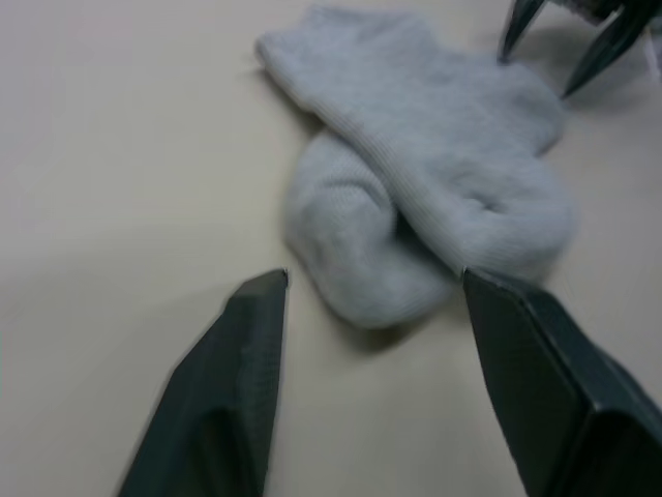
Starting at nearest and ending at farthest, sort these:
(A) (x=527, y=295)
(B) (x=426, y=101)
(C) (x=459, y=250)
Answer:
(A) (x=527, y=295) < (C) (x=459, y=250) < (B) (x=426, y=101)

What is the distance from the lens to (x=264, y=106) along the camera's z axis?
0.167 meters

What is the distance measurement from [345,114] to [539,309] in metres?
0.095

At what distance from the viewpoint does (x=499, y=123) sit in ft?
0.561

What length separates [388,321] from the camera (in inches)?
4.36

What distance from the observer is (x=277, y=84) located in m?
0.179

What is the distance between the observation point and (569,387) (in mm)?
59

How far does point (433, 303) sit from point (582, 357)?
2.14 inches

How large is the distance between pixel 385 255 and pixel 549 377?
5.7 centimetres

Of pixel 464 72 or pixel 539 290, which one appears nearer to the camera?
pixel 539 290

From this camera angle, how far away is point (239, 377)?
0.061 metres

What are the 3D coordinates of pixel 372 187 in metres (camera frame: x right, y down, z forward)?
(0.013, -0.018, 0.119)

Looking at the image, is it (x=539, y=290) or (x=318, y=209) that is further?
(x=318, y=209)

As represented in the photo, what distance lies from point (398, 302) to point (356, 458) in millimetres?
40

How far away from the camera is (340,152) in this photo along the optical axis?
12.8 centimetres

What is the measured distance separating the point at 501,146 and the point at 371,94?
54 millimetres

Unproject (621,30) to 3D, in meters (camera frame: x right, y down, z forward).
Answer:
(0.154, -0.115, 0.211)

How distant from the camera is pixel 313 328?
0.112 metres

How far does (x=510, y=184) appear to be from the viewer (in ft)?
0.422

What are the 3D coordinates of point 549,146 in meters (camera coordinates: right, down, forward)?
(0.103, -0.048, 0.188)

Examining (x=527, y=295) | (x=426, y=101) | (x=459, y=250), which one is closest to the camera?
(x=527, y=295)

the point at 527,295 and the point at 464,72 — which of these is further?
the point at 464,72
